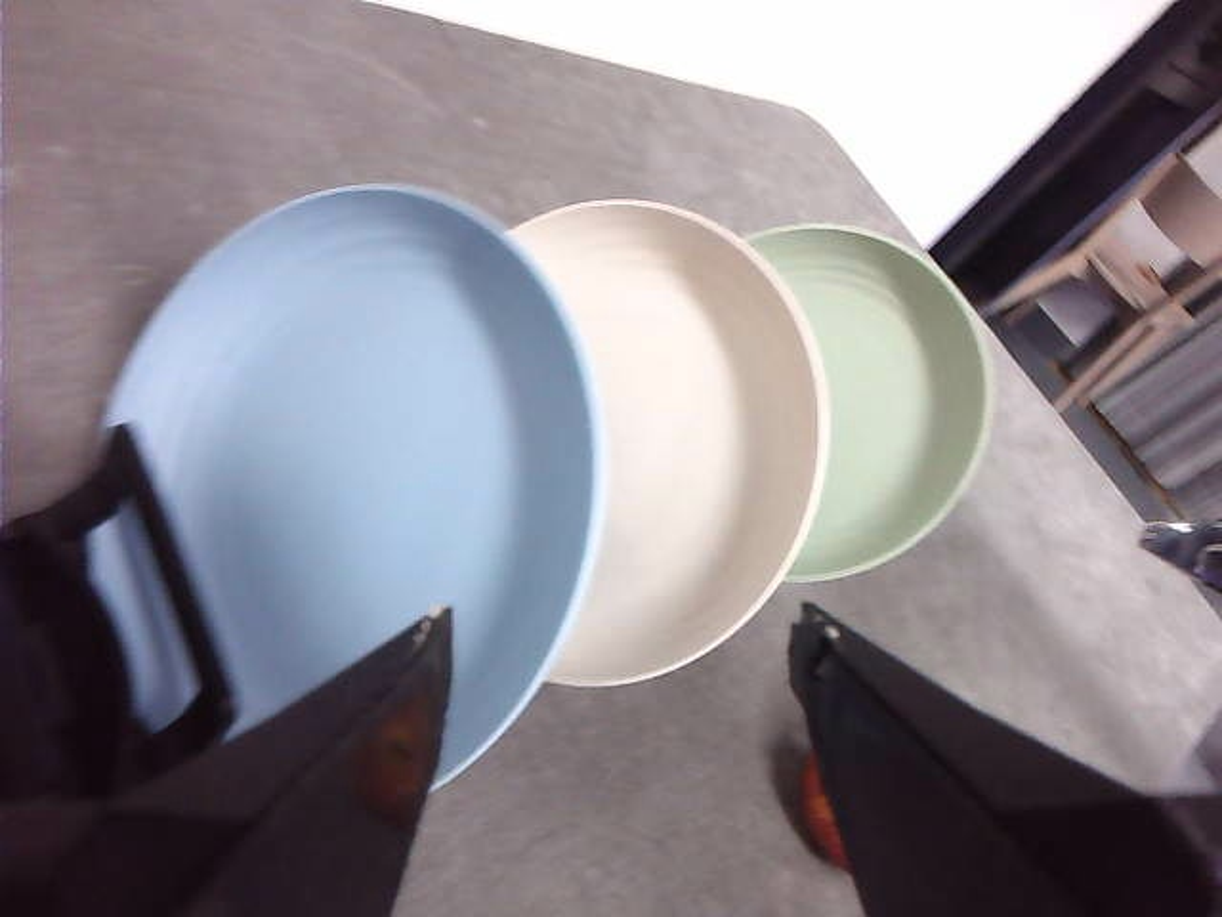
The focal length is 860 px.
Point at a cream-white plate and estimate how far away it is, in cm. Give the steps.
Position in the image: (697, 344)
Edge pixels: (660, 205), (699, 657)
Apparent size = √((699 - 660)² + (657 - 205)²) = 454 px
Actual size ≈ 18.5 cm
Distance from the camera = focal length × actual size / apparent size = 860 × 18.5 / 454 = 35.0 cm
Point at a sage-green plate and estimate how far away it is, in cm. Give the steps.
Position in the image: (898, 333)
Edge pixels: (862, 230), (897, 553)
Apparent size = √((897 - 862)² + (553 - 230)²) = 325 px
Actual size ≈ 18.0 cm
Distance from the camera = focal length × actual size / apparent size = 860 × 18.0 / 325 = 47.6 cm
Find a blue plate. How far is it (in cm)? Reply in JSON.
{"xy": [358, 396], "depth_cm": 31.1}
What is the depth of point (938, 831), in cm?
8.8
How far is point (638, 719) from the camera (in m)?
0.416
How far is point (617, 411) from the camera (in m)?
0.382
